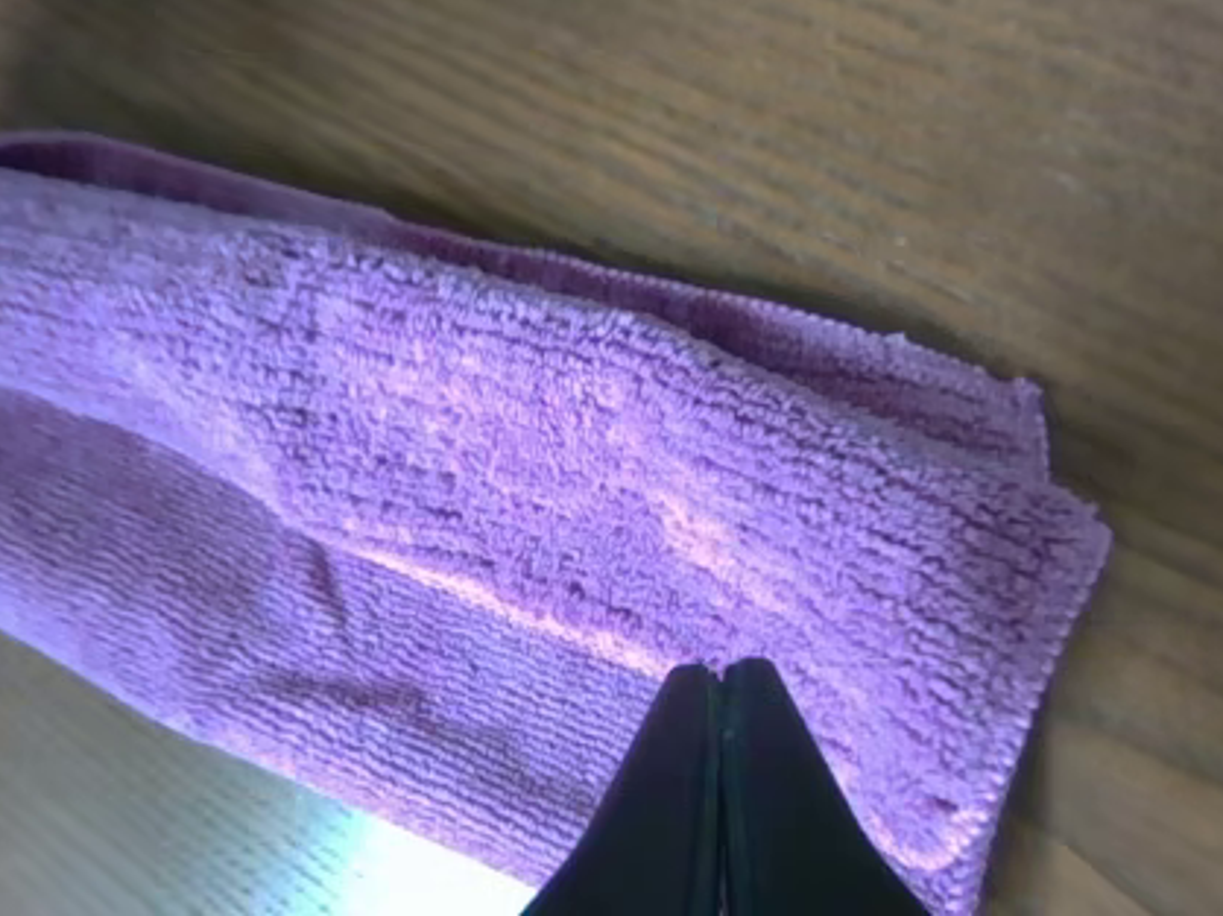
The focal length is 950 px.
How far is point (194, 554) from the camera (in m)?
0.195
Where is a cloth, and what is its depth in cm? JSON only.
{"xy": [370, 475], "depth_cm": 17.9}
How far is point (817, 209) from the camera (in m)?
0.190
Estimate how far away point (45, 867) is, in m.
0.217
